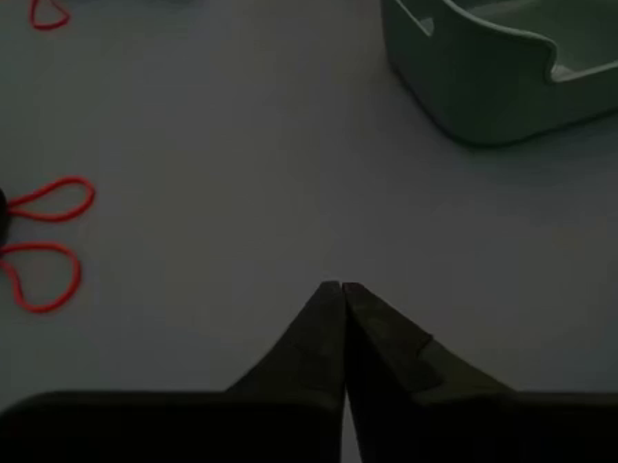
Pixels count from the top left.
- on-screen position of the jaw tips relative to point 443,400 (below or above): above
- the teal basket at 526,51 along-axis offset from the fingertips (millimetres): 98
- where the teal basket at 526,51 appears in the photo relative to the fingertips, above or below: above
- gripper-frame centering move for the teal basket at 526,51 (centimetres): right 7.9, up 5.8
